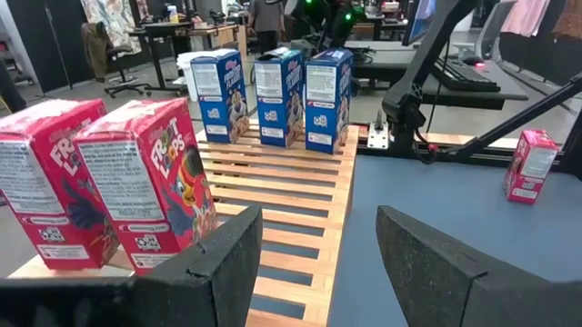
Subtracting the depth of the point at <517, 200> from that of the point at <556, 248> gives -99 millimetres.
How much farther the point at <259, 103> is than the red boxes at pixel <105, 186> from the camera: 216 millimetres.
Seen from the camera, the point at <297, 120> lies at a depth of 433 millimetres.
